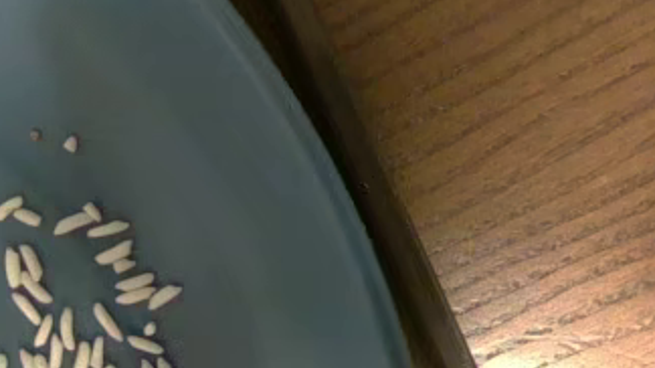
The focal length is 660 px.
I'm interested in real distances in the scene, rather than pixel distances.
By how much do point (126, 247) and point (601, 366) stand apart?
82 millimetres

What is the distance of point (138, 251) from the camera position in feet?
0.33

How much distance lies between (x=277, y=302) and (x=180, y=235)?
18 mm

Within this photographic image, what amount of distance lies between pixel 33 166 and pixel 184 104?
29 mm

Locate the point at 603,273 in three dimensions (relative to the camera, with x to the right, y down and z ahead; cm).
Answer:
(4.6, 1.5, 11.1)

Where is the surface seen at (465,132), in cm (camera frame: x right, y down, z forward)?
(2.2, -0.8, 10.8)

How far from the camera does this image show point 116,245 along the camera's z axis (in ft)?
0.33

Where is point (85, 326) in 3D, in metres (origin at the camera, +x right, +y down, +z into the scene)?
(-0.039, 0.023, 0.102)

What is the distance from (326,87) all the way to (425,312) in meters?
0.04

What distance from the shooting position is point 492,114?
0.352 ft

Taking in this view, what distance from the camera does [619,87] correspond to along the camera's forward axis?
0.11 meters

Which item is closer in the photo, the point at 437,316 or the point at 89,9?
the point at 89,9

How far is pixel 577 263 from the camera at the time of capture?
111 millimetres

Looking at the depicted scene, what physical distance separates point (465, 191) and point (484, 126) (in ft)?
0.04

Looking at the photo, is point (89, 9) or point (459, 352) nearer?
point (89, 9)

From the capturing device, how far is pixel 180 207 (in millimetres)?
97

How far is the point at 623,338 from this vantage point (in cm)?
11.2

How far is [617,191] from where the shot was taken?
110mm

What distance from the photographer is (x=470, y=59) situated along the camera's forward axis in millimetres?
106
